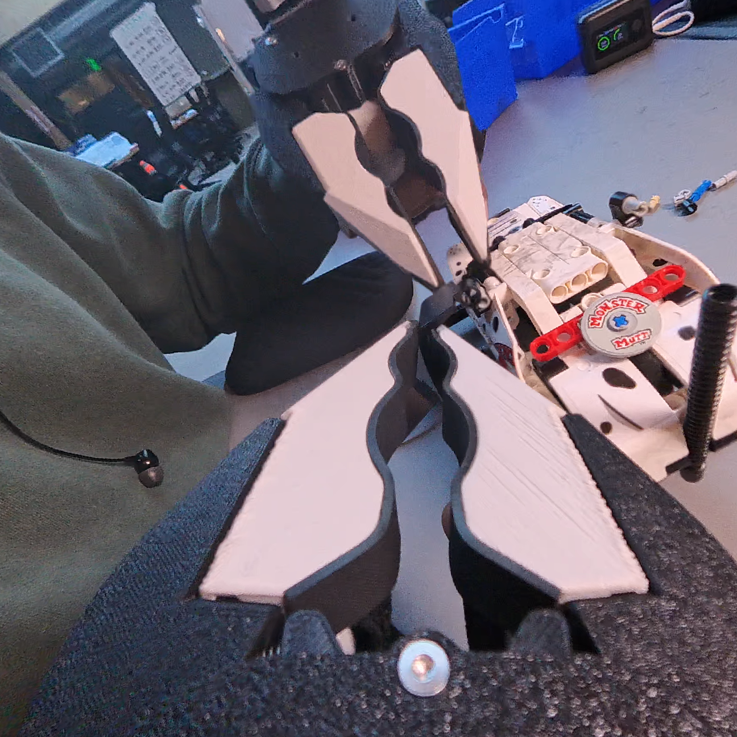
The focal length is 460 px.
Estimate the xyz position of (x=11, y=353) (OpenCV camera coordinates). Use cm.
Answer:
(-17.6, -0.7, 25.9)

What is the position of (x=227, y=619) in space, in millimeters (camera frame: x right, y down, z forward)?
(-18, 33, 63)

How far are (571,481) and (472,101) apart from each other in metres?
0.593

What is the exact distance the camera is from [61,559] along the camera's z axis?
0.748ft

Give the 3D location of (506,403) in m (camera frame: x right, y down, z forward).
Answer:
(0.031, 0.008, 0.096)

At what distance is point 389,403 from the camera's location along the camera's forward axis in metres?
0.100

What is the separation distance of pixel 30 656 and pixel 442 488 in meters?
0.179

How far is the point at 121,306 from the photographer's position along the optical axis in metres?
0.368

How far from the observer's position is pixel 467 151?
0.183 m

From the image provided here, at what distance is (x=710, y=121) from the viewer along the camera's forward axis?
327mm

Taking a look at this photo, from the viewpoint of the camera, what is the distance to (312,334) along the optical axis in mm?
386

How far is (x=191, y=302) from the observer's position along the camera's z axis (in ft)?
1.406

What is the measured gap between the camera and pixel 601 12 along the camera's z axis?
478 mm

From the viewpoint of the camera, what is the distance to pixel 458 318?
0.252 m

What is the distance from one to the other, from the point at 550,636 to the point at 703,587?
0.024 meters

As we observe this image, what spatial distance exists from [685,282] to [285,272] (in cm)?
32.1
